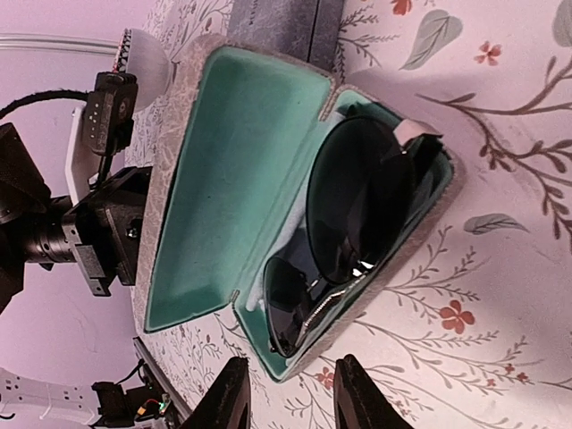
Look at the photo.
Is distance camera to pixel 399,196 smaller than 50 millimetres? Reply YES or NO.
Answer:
NO
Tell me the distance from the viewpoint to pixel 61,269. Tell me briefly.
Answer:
Depth: 562 millimetres.
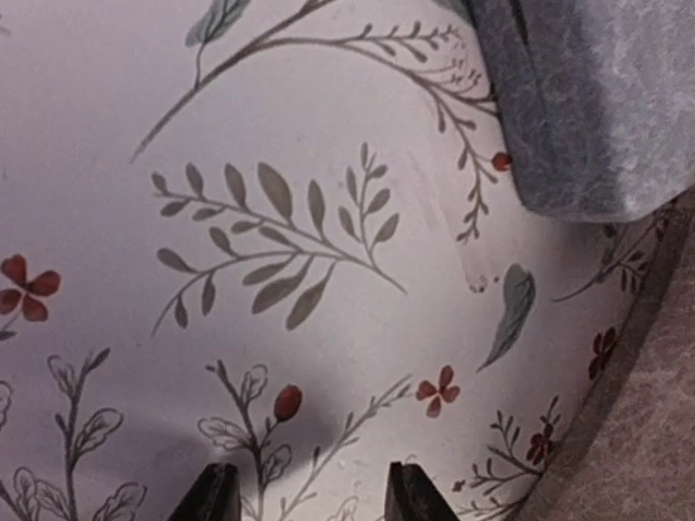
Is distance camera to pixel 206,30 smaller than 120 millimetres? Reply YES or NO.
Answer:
YES
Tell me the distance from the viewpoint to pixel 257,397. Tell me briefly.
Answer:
Depth: 99 millimetres.
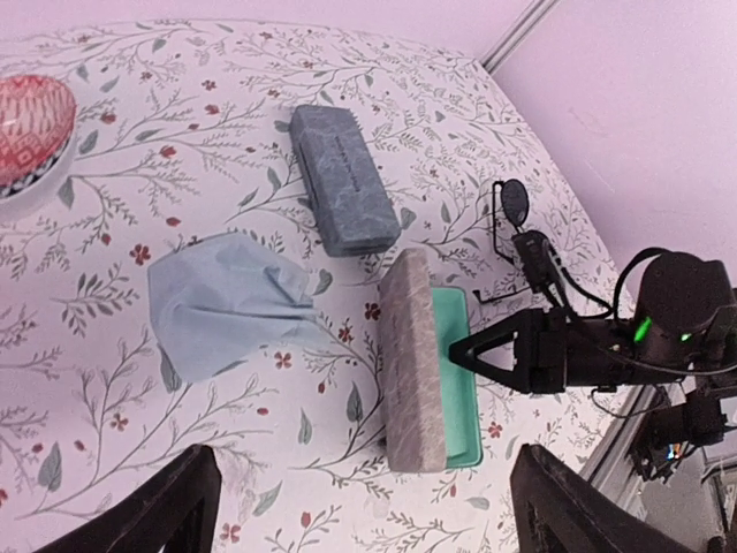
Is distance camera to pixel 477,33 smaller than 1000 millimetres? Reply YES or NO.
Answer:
YES
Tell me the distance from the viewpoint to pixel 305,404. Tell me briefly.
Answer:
Depth: 277 millimetres.
